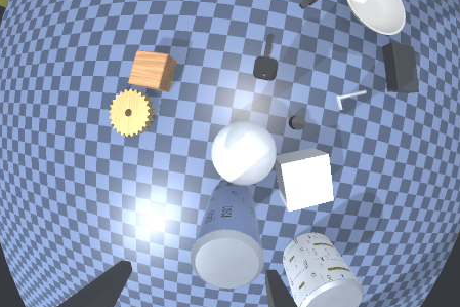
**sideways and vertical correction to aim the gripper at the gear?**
Left 9.1 cm, up 9.9 cm

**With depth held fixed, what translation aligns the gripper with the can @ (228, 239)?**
Right 1.9 cm, up 0.8 cm

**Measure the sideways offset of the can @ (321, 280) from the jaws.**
Right 10.5 cm

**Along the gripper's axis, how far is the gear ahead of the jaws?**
14.1 cm

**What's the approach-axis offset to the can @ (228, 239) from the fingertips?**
2.6 cm

